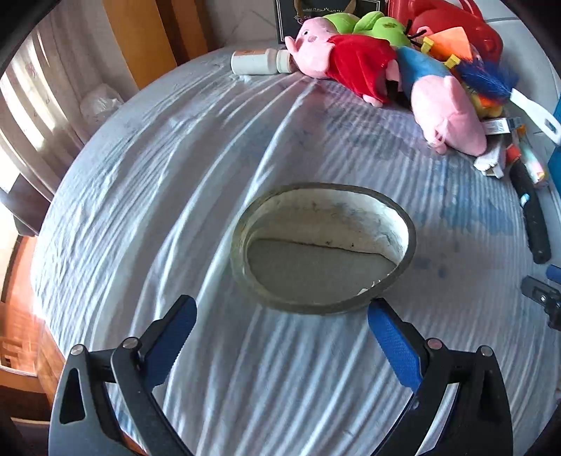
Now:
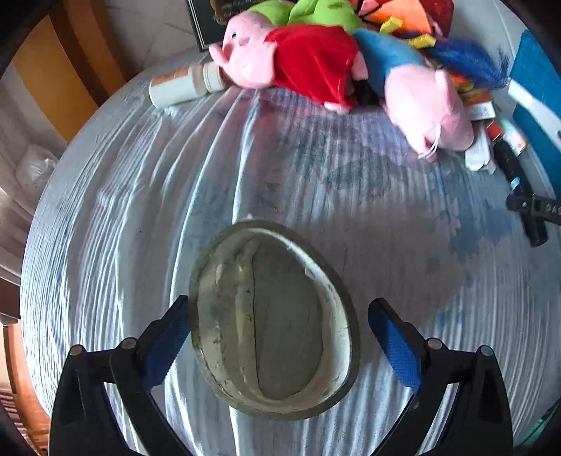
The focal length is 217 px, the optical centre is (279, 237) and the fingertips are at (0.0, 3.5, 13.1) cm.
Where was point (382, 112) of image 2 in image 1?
[410, 113]
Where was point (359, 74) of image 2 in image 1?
[391, 76]
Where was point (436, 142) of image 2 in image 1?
[443, 134]
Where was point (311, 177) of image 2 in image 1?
[335, 135]
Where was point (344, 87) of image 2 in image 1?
[377, 84]
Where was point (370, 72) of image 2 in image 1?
[404, 78]
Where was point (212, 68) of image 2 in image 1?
[284, 54]
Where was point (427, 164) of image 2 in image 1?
[436, 154]
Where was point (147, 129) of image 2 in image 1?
[222, 86]
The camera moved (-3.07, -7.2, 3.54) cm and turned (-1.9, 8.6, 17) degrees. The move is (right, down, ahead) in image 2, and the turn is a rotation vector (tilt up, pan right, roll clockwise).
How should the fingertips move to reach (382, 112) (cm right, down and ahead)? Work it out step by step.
In image 1: (410, 113)
Lens distortion: too large to triangulate
Depth ≈ 19.3 cm
Right of the camera ≈ 11.5 cm
Down from the camera ≈ -13.9 cm
Offset = (right, down, depth) − fingertips = (11.5, -13.9, 19.3) − (0.0, 3.5, 13.1) = (11.5, -17.4, 6.2) cm
Between the fingers? no
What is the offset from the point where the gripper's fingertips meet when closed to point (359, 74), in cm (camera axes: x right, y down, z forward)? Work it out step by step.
In image 1: (391, 76)
Lens distortion: large, but it has little effect on this depth
Corrected for the turn = (391, 76) rotated by (1.9, -8.6, -17) degrees = (305, 52)
Disparity in x = 305 − 359 = -54 px
Pixels from centre = 305 − 279 = 26 px
Depth = (focal length × move right − pixels from centre × move ahead) ÷ disparity = (217 × (-3.07) − 26 × 3.54) ÷ (-54) = (-666.19 − 92.04) ÷ (-54) = -758.23 ÷ (-54) = 14.0 cm
Right of the camera ≈ 7.0 cm
Down from the camera ≈ -14.2 cm
Offset = (right, down, depth) − fingertips = (7.0, -14.2, 14.0) − (0.0, 3.5, 13.1) = (7.0, -17.7, 0.9) cm
Between the fingers? no
